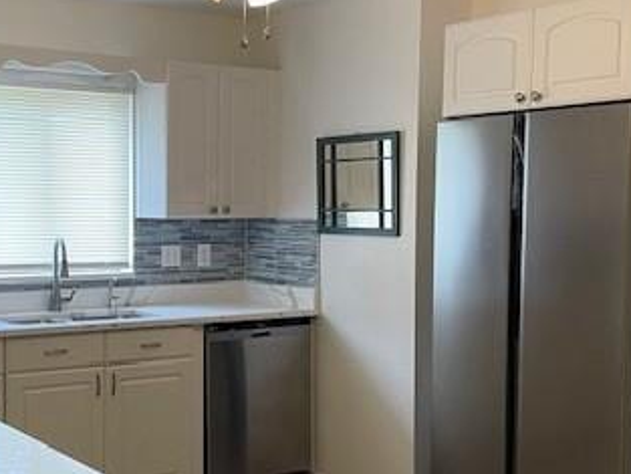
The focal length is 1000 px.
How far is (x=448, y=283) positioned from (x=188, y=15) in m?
1.99

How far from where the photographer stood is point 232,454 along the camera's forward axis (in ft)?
15.0

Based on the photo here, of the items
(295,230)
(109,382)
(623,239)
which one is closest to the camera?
(623,239)

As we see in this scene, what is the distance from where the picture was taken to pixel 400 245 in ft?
14.4

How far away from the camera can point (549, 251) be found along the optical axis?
11.9 feet

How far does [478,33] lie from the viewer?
3967 mm

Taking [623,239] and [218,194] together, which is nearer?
[623,239]

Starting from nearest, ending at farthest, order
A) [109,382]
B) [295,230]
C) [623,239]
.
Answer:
1. [623,239]
2. [109,382]
3. [295,230]

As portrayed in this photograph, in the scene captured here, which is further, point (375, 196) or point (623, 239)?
point (375, 196)

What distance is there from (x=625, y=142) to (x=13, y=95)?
2.69 m

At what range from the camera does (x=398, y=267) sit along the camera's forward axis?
440cm

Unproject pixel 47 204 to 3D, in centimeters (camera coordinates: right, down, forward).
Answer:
(-129, -16, 471)

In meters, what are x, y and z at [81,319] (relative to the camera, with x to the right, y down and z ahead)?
(-1.03, 0.36, 4.32)

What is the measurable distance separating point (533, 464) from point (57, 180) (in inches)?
99.5

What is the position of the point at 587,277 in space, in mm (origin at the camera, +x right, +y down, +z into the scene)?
(917, 140, 3531)

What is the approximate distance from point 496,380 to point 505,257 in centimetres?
46

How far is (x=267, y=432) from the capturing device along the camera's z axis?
4.67 meters

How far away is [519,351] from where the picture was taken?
3749 millimetres

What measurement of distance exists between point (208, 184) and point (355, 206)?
76 cm

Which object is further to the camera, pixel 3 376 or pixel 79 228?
pixel 79 228

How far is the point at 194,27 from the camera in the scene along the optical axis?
16.5 ft

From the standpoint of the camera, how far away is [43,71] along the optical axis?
4620 mm

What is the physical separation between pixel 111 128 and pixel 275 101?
0.83 metres
